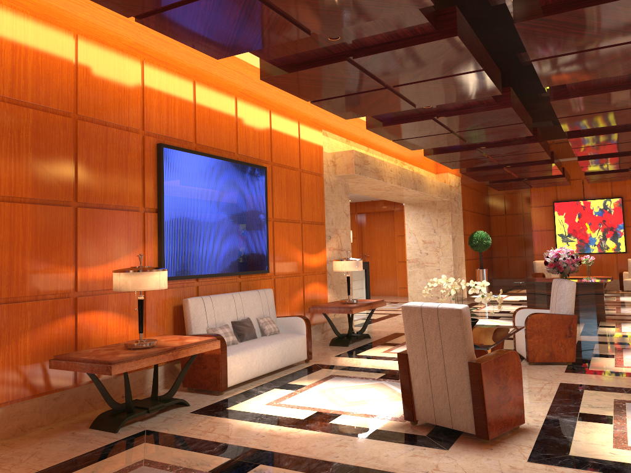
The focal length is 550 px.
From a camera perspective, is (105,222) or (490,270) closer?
(105,222)

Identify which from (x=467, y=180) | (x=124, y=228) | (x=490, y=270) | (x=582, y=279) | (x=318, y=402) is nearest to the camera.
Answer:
(x=318, y=402)

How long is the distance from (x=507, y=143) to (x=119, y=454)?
868cm

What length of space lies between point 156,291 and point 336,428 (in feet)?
8.04

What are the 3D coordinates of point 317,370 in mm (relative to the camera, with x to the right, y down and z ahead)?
(18, 1829, 6408)

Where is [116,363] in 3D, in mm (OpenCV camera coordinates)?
(-1501, 1123, 4113)

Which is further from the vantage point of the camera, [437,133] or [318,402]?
[437,133]

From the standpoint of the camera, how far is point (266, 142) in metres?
7.65

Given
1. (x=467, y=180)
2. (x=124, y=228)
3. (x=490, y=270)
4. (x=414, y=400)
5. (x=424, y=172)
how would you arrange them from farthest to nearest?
(x=490, y=270)
(x=467, y=180)
(x=424, y=172)
(x=124, y=228)
(x=414, y=400)

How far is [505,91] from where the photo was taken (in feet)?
24.6

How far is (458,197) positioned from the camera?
15681mm

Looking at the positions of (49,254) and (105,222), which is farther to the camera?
(105,222)

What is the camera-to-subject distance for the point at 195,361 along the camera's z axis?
5.51m

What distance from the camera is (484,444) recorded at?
379 cm

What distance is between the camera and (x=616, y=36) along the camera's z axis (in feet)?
16.6

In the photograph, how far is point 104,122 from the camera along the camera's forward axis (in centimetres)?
524

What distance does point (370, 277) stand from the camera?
694 inches

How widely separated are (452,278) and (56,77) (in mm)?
4163

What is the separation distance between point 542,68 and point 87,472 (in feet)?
18.4

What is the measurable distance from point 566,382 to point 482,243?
11.2 metres

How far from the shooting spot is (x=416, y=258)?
15177 mm

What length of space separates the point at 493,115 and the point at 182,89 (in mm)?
4403

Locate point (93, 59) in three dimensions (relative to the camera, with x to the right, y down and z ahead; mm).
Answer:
(-2089, -1465, 5149)
